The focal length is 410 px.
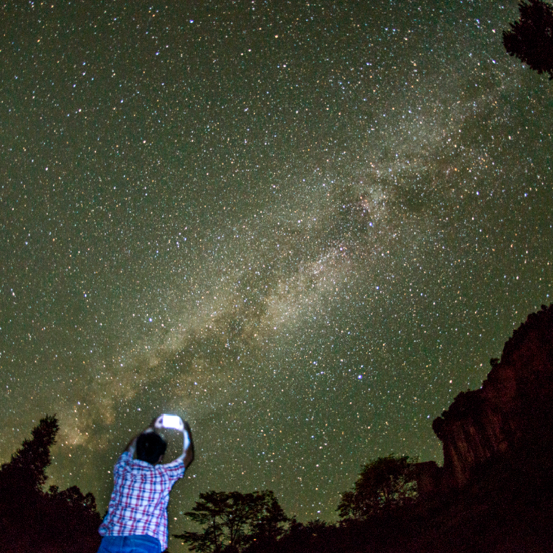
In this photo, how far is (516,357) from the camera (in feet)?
96.9

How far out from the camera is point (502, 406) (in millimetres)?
30031

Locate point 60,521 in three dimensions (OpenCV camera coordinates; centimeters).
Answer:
(-1452, 1647, 2741)

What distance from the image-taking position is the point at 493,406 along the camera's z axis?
101 ft

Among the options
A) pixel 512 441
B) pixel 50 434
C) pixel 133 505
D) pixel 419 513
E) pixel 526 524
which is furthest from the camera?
pixel 50 434

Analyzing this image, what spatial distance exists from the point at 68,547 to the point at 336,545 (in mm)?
15854

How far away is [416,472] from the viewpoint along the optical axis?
33.9m

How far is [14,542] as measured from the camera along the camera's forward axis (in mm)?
22406

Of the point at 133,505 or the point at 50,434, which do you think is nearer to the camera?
the point at 133,505

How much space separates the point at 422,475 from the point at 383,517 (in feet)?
25.5

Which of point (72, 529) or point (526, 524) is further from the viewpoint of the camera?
point (72, 529)

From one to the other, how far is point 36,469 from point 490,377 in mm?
36613

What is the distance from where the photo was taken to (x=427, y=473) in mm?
33312

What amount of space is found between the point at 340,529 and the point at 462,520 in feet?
46.9

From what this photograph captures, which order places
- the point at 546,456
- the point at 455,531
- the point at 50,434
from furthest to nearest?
the point at 50,434 > the point at 546,456 > the point at 455,531

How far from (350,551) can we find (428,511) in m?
5.12

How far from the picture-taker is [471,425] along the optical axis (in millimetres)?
32344

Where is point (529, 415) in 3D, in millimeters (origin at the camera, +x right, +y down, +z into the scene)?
(16814, 9224, 27141)

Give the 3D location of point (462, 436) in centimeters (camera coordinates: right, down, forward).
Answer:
(1505, 1297, 3306)

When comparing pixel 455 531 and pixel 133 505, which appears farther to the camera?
pixel 455 531

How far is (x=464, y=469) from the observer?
31.7 m

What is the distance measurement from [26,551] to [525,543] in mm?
24721

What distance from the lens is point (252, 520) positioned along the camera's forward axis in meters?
31.5
